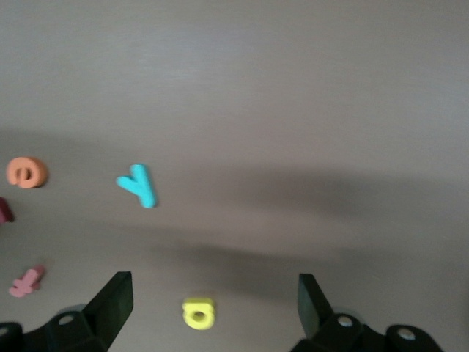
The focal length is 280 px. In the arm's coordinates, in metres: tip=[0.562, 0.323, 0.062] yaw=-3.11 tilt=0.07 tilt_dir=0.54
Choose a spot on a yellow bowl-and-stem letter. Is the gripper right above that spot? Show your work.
Yellow bowl-and-stem letter: pixel (198, 313)
Spot straight below the gripper: (227, 237)
Offset right in the picture ≈ -0.027 m
Offset up in the picture ≈ -0.070 m
Picture right, in the arm's axes = (cos(yaw), sin(yaw)) = (cos(-3.11), sin(-3.11)) = (-1.000, -0.032)
Picture up, in the arm's axes = (-sin(yaw), cos(yaw)) = (0.032, -1.000)
Move = offset right × picture right + offset up × picture up = -0.027 × (-1.000, -0.032) + (-0.070) × (0.032, -1.000) = (0.025, 0.071) m
Target = tip + move = (0.562, 0.323) + (0.025, 0.071) = (0.587, 0.394) m
Distance to move = √(0.025² + 0.071²) = 0.075 m
Lined up (within 0.02 m)? 0.075 ≥ 0.02, so no
